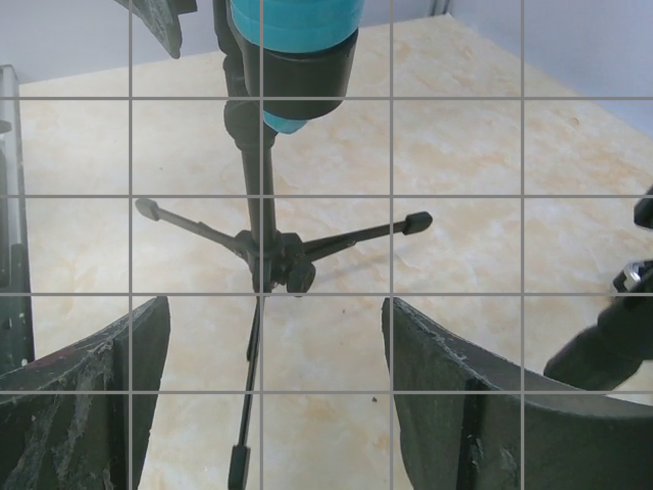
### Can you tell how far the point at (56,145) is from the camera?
18.5 inches

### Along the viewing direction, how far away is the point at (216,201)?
17.0 inches

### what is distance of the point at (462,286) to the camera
15.3 inches

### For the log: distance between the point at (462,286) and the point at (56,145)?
17.8 inches

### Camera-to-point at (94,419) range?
3.3 inches

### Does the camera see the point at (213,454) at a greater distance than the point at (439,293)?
No

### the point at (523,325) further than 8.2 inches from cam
Yes

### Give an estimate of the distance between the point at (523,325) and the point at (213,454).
10.2 inches

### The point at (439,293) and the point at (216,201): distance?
8.9 inches

